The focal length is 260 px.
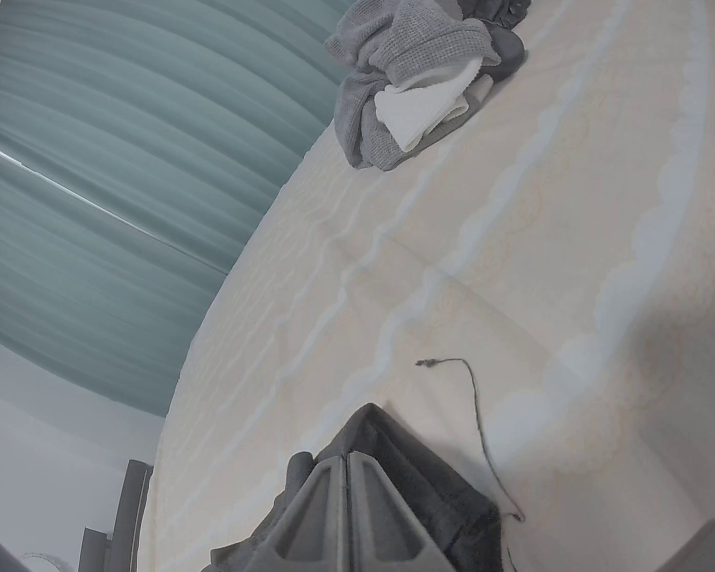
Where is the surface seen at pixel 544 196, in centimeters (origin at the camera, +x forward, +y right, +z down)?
(10.7, 8.6, -4.3)

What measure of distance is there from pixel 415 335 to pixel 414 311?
0.014m

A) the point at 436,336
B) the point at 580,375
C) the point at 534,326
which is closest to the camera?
the point at 580,375

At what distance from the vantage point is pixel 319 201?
1.303 feet

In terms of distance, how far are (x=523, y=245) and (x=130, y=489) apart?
2534 millimetres

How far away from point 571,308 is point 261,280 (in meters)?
0.467

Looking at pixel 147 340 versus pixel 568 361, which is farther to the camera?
pixel 147 340

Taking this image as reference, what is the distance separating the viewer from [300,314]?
243 mm

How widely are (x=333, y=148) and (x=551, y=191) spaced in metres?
0.531

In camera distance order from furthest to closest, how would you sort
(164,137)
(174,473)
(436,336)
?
(164,137)
(174,473)
(436,336)

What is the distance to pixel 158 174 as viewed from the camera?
1.152 metres

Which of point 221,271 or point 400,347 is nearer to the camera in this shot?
point 400,347

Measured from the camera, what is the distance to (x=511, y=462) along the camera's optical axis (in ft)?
0.211

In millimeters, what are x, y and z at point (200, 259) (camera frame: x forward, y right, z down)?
(1409, -911, -172)

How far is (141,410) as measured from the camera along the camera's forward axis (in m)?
1.802

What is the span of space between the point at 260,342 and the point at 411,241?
22.2 cm

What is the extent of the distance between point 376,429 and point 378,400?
0.81 inches

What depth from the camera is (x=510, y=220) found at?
117 millimetres

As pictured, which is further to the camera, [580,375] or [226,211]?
[226,211]

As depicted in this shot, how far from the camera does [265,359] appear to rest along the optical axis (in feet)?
0.864

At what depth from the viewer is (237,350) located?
0.385 metres

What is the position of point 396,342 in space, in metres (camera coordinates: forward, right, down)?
(0.130, 0.020, 0.028)

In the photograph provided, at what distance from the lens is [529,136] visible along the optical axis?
130 mm
